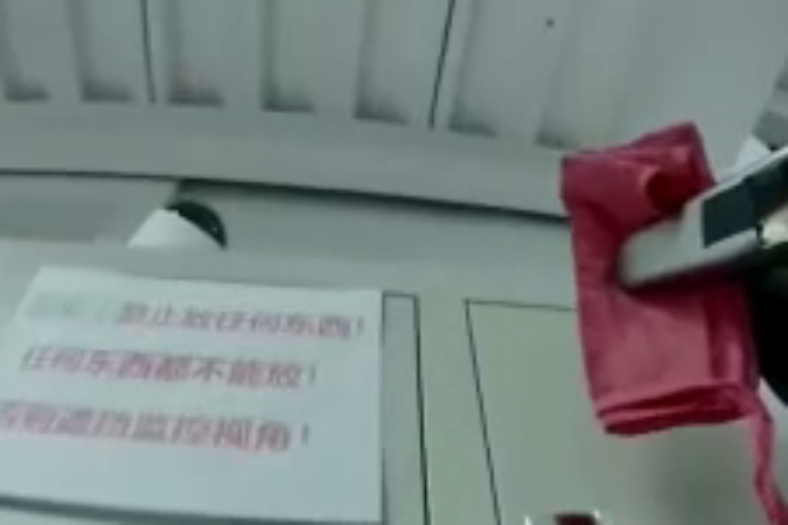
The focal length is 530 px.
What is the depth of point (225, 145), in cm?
111.5
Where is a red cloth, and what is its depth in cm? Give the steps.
Position in the image: (674, 351)
Endpoints: (586, 364), (751, 329)
Span in pixels = sqrt((751 - 586)^2 + (364 - 329)^2) = 169 px
Real span ≈ 7.0 cm
Distance from the camera = focal length * real span / span in pixels = 530 * 7.0 / 169 = 22.0 cm
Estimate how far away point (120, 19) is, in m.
1.026
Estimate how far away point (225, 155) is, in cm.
112.8
